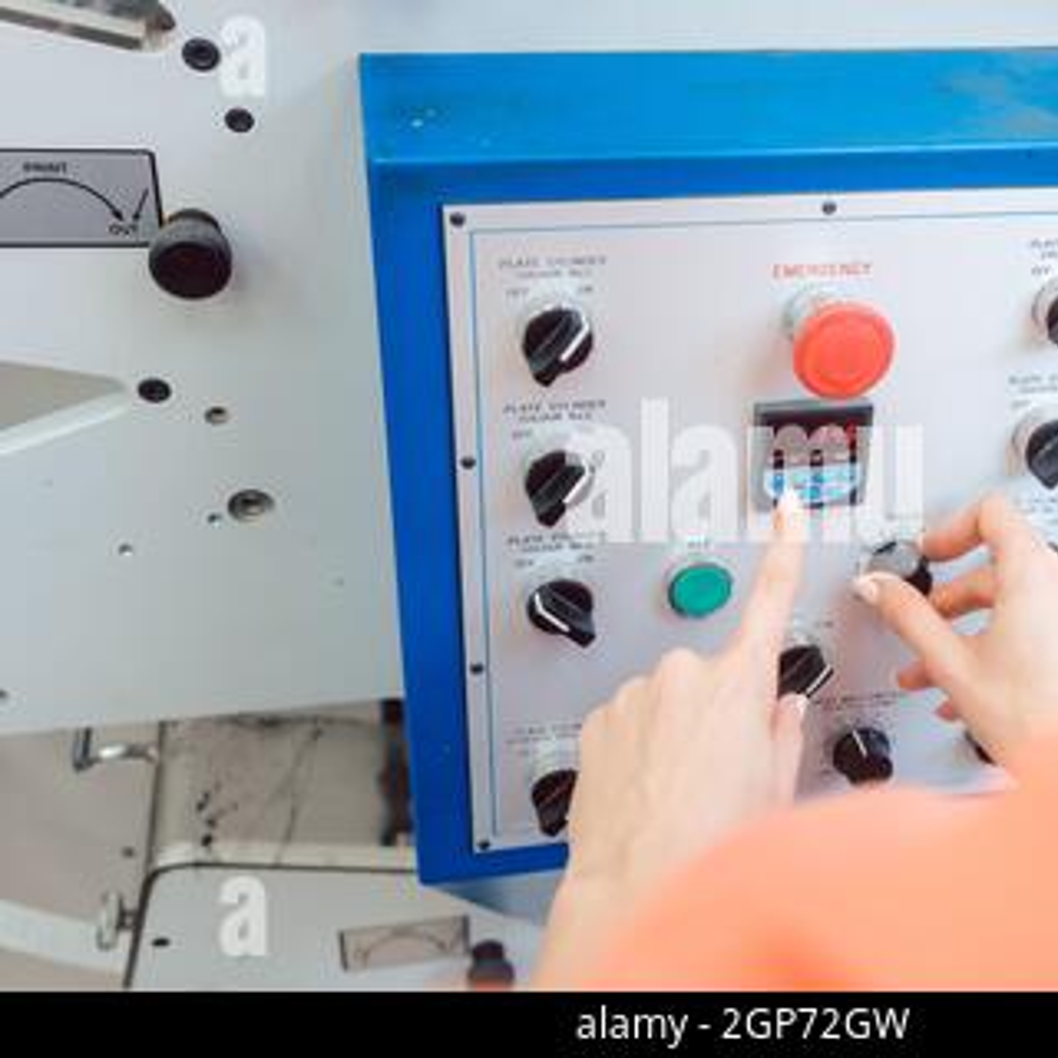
Estimate the red button cap at pixel 844,348's real width, not how big it looks in the image. Tell me briefly.
=> Best guess: 4.1 cm.
How far is it from the white control panel plate at pixel 705,398 over to the red button cap at pixel 844,348? Tell me briefly.
=> approx 6.2 cm
